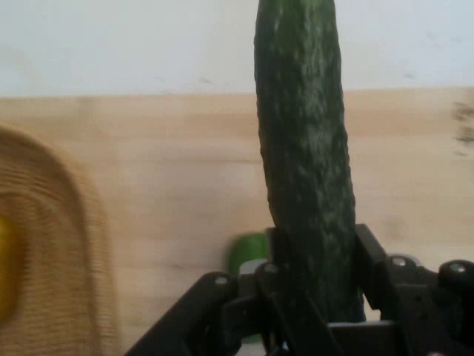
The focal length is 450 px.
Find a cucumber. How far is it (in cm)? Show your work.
Pixel: (301, 130)
Opposite edges: (264, 165), (348, 156)
Size in pixels = √((348 − 264)² + (165 − 156)²) = 84 px
Real size ≈ 3.1 cm
Depth = focal length × real size / size in pixels = 450 × 3.1 / 84 = 16.6 cm
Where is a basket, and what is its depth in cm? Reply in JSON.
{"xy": [63, 317], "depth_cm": 36.2}
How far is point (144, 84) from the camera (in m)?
0.445
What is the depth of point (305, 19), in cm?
15.2
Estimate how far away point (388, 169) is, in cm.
38.8
